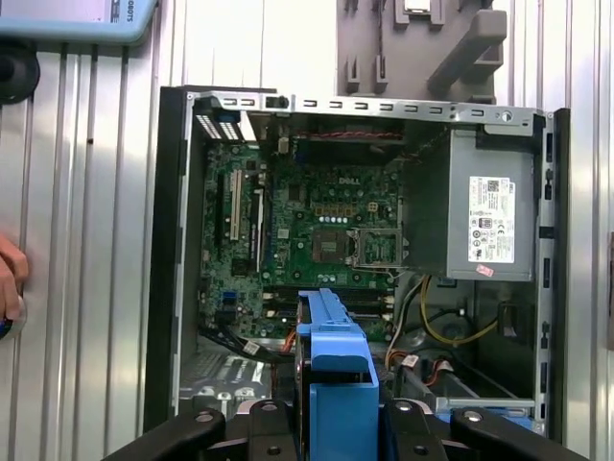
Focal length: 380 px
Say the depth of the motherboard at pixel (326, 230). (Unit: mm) 479
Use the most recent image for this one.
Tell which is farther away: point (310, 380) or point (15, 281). point (15, 281)
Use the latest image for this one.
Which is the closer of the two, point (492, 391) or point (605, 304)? point (492, 391)
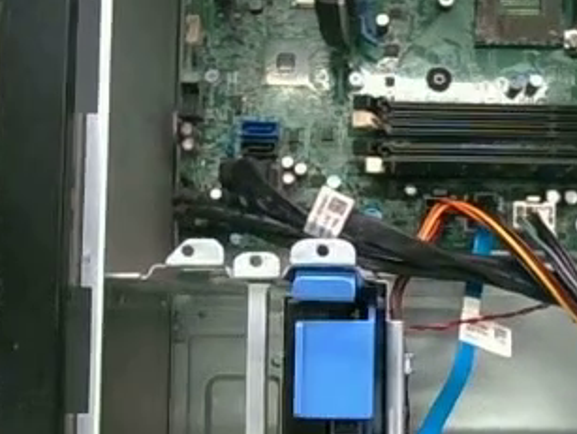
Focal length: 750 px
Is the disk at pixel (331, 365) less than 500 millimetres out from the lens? Yes.
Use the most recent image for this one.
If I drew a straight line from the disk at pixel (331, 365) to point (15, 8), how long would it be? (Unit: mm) 121
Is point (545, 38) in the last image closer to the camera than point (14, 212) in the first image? Yes.
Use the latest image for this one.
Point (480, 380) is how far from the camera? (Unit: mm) 345
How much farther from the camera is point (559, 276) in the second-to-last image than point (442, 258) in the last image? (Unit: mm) 52
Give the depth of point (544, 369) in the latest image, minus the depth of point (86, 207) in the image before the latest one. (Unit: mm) -150
